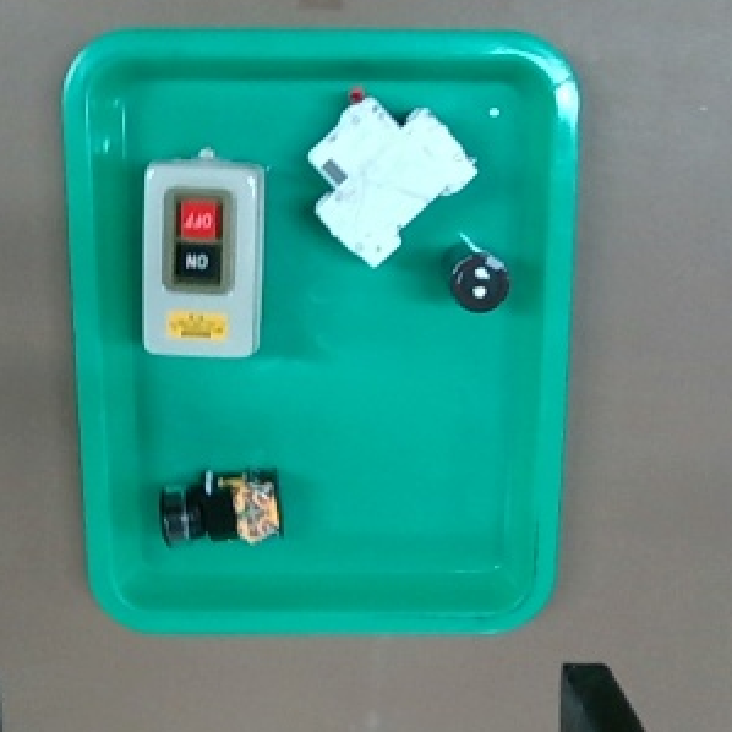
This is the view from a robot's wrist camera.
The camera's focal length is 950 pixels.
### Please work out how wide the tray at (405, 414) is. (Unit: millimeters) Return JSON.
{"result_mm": 264}

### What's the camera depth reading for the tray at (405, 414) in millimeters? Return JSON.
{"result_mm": 545}

